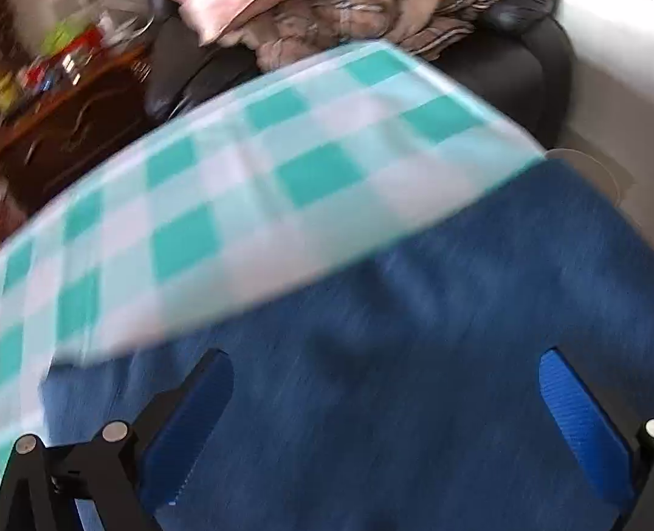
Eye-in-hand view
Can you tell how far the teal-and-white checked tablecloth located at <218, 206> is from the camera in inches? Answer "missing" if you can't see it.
About 10.7 inches.
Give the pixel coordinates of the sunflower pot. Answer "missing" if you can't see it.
missing
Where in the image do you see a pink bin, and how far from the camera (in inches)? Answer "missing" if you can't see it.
missing
